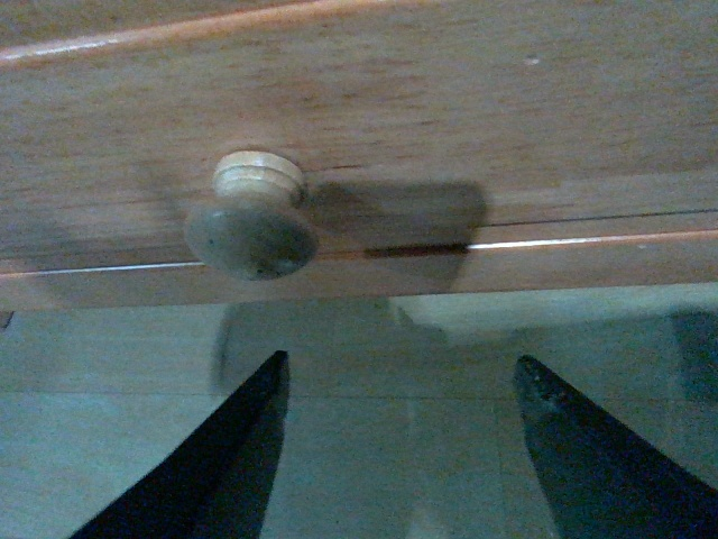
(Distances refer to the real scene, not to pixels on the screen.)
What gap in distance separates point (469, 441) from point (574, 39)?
14.37 inches

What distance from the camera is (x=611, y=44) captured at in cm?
6.3

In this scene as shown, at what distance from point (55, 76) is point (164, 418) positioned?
42.3 cm

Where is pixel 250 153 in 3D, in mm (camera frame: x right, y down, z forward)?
(-20, -22, 82)

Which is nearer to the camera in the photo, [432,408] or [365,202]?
[365,202]

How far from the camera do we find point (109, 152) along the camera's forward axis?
0.085 metres

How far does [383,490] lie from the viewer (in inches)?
14.53

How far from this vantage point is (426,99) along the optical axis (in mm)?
73

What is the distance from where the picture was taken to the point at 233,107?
0.074 meters

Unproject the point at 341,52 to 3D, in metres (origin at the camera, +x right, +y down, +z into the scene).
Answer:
(-0.002, -0.032, 0.065)

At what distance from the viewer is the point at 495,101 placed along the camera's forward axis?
0.073 meters

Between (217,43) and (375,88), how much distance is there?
0.024 m

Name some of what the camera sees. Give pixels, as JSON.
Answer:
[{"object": "round wooden knob", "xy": [252, 219]}]

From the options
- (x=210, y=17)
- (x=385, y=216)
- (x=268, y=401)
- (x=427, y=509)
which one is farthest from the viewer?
(x=427, y=509)

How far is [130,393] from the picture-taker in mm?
450

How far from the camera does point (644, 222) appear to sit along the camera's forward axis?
0.362 ft

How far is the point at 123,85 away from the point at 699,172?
10.9cm

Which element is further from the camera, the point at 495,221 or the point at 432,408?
the point at 432,408
